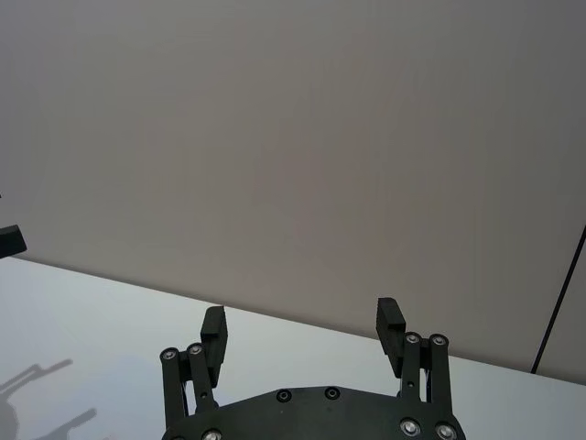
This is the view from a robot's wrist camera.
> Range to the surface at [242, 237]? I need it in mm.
491
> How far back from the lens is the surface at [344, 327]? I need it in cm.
49.9
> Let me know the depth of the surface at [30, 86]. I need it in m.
0.478
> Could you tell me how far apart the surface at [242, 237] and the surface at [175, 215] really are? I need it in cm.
10.0
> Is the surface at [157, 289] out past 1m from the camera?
no
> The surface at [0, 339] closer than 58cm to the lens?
yes
